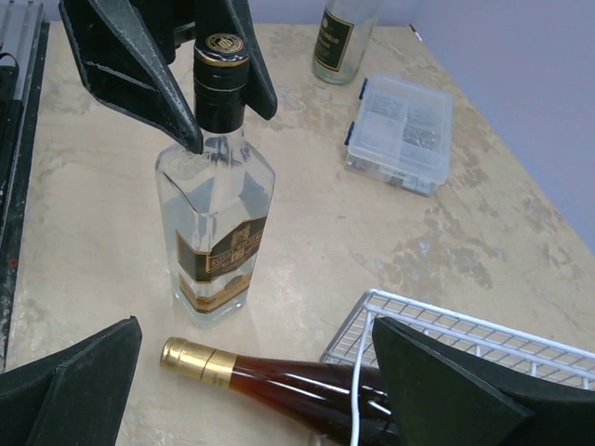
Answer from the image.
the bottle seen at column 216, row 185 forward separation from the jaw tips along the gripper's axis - 120 mm
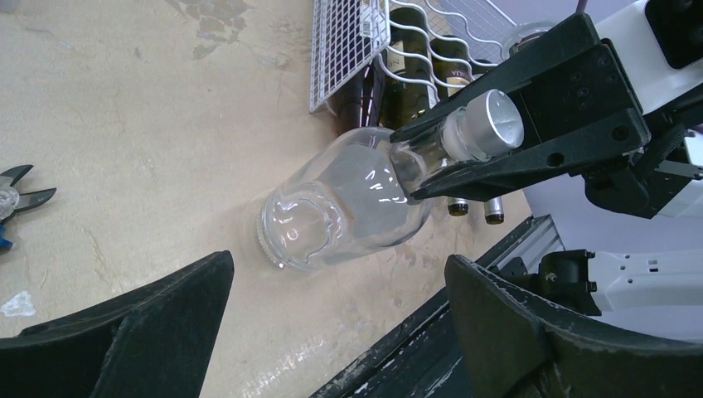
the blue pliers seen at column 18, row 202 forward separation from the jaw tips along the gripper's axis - 81 mm
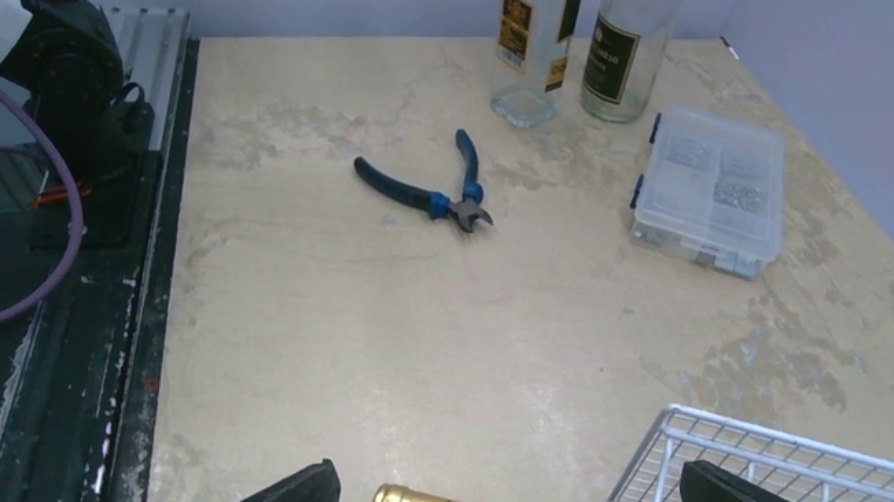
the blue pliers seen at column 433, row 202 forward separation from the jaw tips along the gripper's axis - 402 mm
